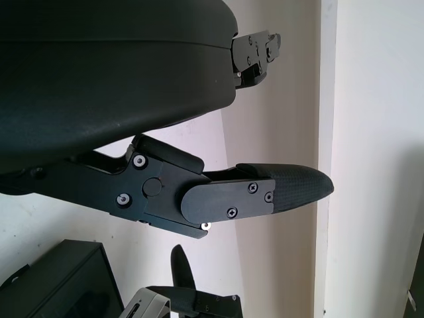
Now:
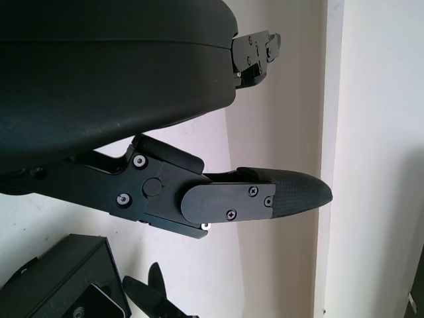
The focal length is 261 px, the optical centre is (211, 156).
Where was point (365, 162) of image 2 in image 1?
[362, 161]
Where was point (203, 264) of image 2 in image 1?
[202, 267]
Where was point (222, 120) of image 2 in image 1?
[218, 122]
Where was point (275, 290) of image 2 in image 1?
[274, 291]
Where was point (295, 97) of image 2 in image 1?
[291, 97]
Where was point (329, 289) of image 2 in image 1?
[329, 289]
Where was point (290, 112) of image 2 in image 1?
[287, 112]
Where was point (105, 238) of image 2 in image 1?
[100, 243]
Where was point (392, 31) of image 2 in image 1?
[387, 29]
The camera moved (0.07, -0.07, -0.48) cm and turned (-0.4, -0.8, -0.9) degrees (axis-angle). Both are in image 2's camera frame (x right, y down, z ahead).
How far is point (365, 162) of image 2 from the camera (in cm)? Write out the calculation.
Match in image 1: (362, 161)
Lens distortion: small
Corrected for the turn = (362, 161) rotated by (0.4, 0.8, 0.9) degrees = (367, 162)
Parallax in x = 367 - 365 = 2 px, too small to triangulate
Depth by eye: about 49.8 cm
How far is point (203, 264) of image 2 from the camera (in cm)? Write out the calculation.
Match in image 1: (202, 267)
Lens distortion: small
Corrected for the turn = (202, 267) rotated by (0.4, 0.8, 0.9) degrees = (204, 265)
Parallax in x = 204 - 203 = 1 px, too small to triangulate
Depth by eye: about 40.8 cm
